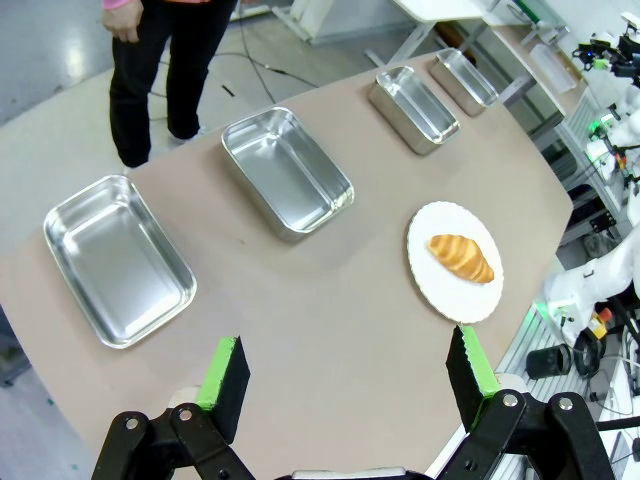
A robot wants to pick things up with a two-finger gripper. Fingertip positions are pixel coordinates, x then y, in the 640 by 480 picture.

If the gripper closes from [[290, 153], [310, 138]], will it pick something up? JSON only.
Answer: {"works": true}

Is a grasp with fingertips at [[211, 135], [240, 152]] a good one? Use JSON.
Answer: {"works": true}

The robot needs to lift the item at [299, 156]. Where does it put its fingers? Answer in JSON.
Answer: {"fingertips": [[318, 204], [338, 234]]}

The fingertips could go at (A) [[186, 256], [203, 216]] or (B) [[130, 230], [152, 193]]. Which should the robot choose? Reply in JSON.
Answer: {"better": "B", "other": "finger_hits_object"}

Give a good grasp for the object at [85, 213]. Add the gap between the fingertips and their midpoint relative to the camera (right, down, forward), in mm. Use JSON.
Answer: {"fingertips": [[133, 230], [161, 209]], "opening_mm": 46, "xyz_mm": [-211, -31, 410]}

